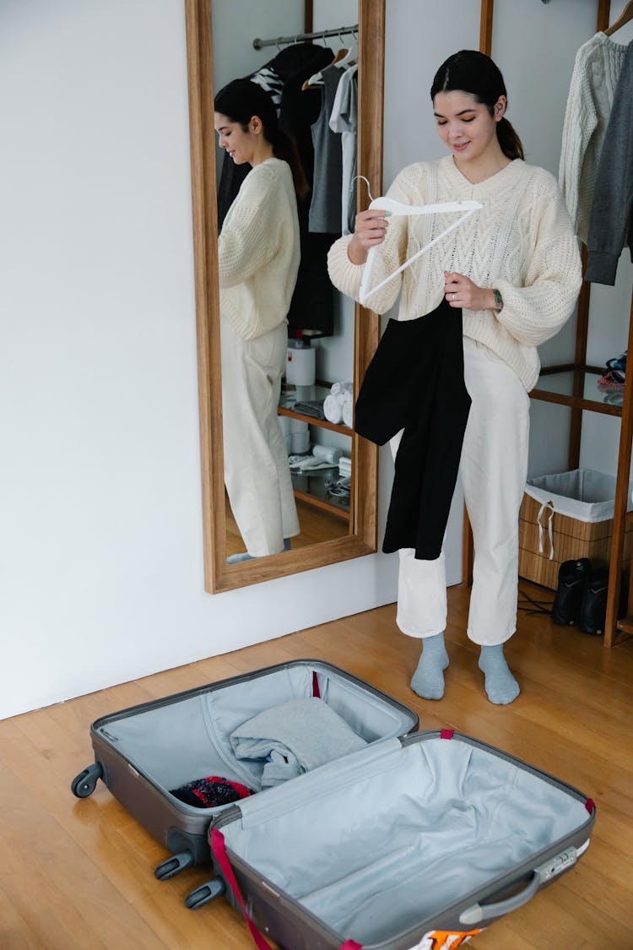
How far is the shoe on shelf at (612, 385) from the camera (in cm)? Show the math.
Opposite edges: (597, 383), (624, 383)
Real size ≈ 8.2 cm
Apparent size = 624 − 597 = 27 px
Focal length ≈ 980 px
Distance = focal length × real size / apparent size = 980 × 8.2 / 27 = 297.6 cm
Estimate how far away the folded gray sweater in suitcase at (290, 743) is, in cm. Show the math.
Opposite edges: (237, 759), (339, 715)
Real size ≈ 24.6 cm
Apparent size = √((339 − 237)² + (759 − 715)²) = 111 px
Distance = focal length × real size / apparent size = 980 × 24.6 / 111 = 217.2 cm
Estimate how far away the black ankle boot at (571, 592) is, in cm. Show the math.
Opposite edges: (578, 559), (559, 625)
Real size ≈ 20.5 cm
Apparent size = √((578 − 559)² + (625 − 559)²) = 69 px
Distance = focal length × real size / apparent size = 980 × 20.5 / 69 = 291.2 cm
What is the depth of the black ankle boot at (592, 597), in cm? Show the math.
Opposite edges: (596, 566), (589, 635)
Real size ≈ 20.1 cm
Apparent size = √((596 − 589)² + (635 − 566)²) = 69 px
Distance = focal length × real size / apparent size = 980 × 20.1 / 69 = 285.5 cm
